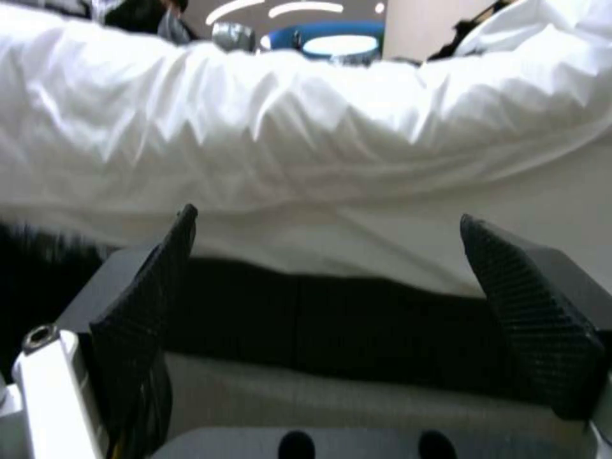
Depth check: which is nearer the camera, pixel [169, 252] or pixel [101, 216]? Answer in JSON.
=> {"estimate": "pixel [169, 252]"}
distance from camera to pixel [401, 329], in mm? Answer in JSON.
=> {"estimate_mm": 464}
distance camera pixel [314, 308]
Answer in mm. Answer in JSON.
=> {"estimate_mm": 454}
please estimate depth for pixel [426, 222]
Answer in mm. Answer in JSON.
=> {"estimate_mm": 403}
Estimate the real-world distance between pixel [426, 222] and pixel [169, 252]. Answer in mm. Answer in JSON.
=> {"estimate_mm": 362}
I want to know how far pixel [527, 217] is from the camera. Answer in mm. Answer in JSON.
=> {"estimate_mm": 415}
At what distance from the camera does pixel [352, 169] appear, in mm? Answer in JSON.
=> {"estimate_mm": 381}
